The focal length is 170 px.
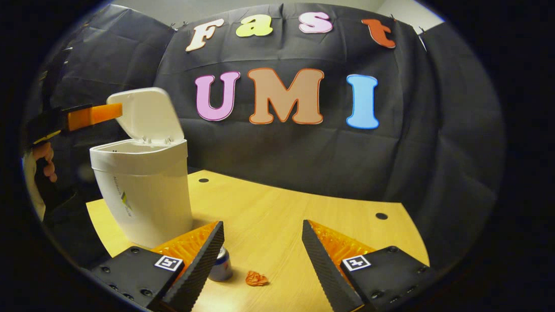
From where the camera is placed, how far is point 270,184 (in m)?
0.823

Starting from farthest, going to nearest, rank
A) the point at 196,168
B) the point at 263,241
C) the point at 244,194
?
the point at 196,168 → the point at 244,194 → the point at 263,241

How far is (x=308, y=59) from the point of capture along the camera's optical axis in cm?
68.4

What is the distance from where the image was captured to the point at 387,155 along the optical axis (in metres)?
0.658

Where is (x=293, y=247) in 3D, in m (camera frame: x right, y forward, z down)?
(0.046, 0.374, 0.267)

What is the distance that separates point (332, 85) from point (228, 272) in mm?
843

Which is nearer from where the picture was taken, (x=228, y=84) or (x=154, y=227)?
(x=154, y=227)

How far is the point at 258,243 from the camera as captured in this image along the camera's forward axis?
37.6cm

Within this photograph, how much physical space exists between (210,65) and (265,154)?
2.277ft

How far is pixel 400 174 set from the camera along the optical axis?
64.8 cm

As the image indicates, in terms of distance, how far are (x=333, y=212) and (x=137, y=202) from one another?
606 millimetres

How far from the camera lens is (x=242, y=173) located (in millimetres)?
853

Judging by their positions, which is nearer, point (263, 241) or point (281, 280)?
point (281, 280)

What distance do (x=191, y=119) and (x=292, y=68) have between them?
2.145ft

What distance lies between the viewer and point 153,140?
343mm

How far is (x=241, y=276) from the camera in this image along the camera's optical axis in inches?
10.03

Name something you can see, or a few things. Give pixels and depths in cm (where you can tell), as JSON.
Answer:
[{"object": "wooden table", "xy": [295, 223], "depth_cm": 48.9}, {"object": "small crumpled orange paper", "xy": [256, 278], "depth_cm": 24.9}, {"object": "white desktop bin", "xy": [143, 197], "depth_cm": 22.8}, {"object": "pop can", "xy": [221, 264]}]

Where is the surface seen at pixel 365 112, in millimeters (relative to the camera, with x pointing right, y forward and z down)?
(401, 660, -228)
